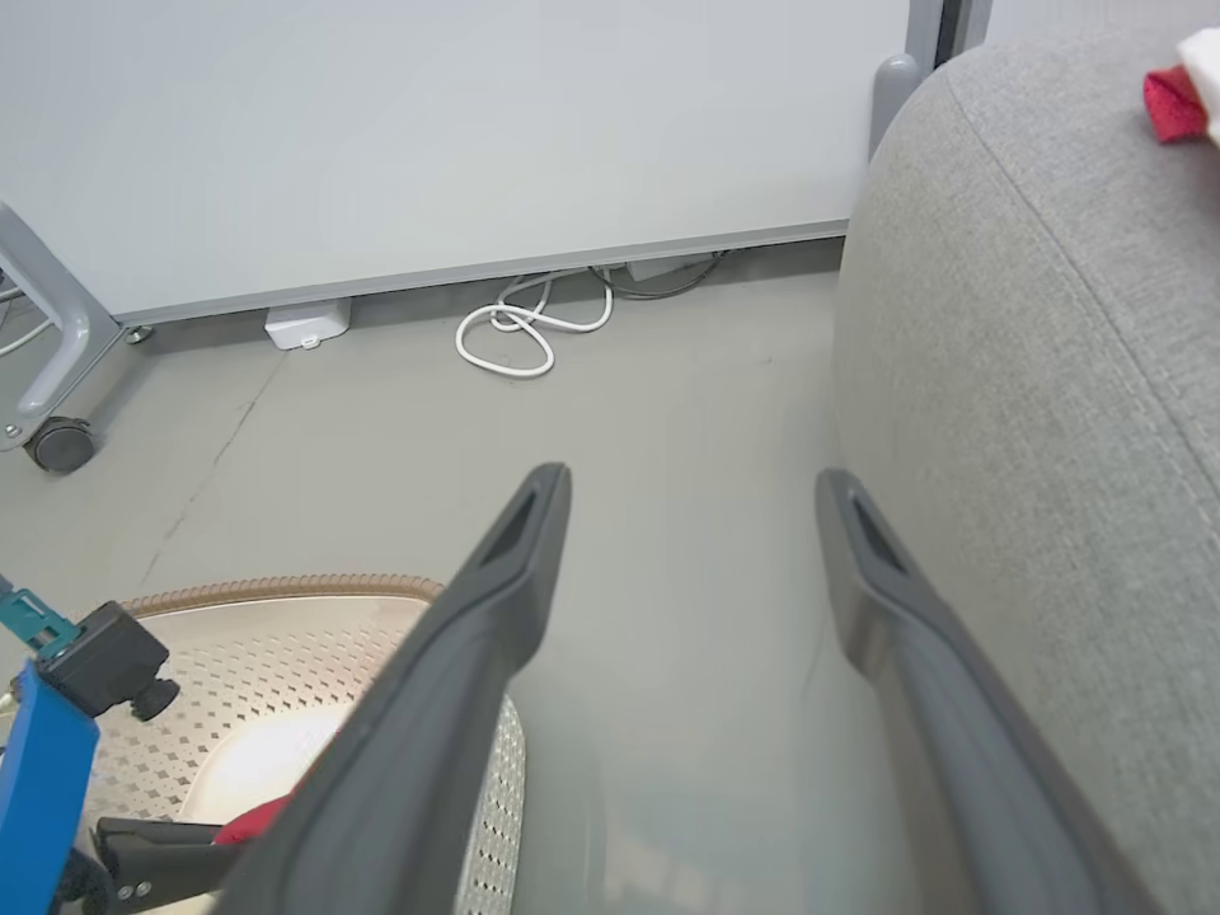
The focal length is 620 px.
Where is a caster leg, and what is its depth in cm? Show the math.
Location: (54, 439)
Edges: (40, 467), (85, 422)
Apparent size = √((85 − 40)² + (467 − 422)²) = 64 px
Actual size ≈ 6.6 cm
Distance from the camera = focal length × actual size ÷ apparent size = 620 × 6.6 ÷ 64 = 63.9 cm
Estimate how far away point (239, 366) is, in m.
0.767
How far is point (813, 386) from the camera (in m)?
0.638
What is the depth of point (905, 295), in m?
0.275
